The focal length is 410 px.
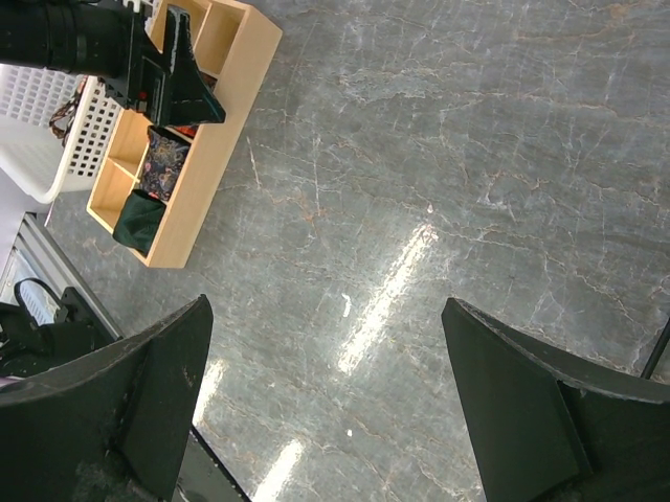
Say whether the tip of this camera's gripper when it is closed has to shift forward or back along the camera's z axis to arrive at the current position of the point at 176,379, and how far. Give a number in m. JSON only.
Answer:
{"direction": "back", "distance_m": 0.035}

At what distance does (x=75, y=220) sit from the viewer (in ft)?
2.18

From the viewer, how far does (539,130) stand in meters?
0.33

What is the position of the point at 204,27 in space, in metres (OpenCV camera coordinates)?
(-0.149, -0.260, 0.471)

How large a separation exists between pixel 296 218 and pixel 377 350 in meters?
0.16

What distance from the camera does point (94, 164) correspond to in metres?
0.53

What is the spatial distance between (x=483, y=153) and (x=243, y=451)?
401 mm

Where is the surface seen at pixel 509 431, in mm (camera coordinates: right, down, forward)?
(41, 42, 95)

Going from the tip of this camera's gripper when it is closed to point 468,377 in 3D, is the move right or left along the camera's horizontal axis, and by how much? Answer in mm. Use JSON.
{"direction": "right", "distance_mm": 43}

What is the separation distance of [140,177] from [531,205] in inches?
16.16

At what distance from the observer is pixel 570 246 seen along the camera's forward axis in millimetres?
310

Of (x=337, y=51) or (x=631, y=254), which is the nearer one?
(x=631, y=254)

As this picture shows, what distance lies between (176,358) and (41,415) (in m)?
0.05

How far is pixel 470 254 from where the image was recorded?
13.66 inches

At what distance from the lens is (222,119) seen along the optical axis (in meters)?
0.43

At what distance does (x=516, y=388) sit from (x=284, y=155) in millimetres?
399

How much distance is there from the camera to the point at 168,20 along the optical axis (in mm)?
339

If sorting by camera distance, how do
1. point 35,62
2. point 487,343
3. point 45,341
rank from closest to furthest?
point 487,343, point 35,62, point 45,341

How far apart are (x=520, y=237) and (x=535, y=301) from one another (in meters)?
0.05

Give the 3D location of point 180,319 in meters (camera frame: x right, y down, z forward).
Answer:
(-0.045, 0.020, 0.120)

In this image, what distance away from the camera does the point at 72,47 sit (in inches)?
12.74

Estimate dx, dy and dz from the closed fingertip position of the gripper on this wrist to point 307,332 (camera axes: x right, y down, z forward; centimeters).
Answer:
(-2.5, 6.3, 27.6)

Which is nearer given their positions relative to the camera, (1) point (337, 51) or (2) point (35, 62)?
(2) point (35, 62)

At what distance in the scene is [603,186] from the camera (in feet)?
0.99

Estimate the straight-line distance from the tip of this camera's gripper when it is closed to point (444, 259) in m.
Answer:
0.23

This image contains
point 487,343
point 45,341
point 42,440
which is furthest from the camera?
point 45,341

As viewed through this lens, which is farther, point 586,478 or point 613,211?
point 613,211
